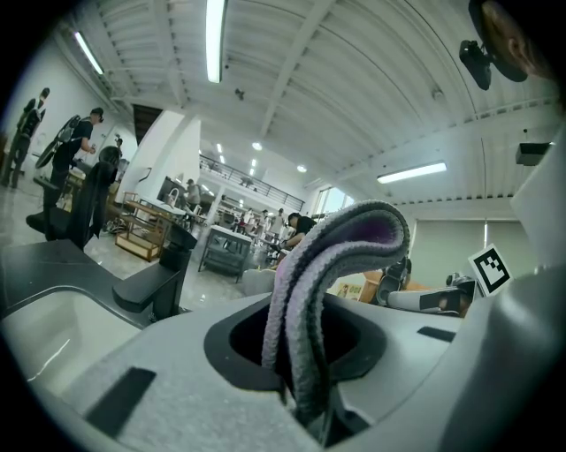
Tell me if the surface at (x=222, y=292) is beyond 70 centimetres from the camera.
yes
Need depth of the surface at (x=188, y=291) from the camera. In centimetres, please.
The surface at (x=188, y=291) sits about 126.1 centimetres away.
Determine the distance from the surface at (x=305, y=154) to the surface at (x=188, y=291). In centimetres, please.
Best guess: 324.1 centimetres.
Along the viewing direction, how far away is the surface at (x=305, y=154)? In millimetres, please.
2789 millimetres.
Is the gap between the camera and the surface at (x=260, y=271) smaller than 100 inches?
yes
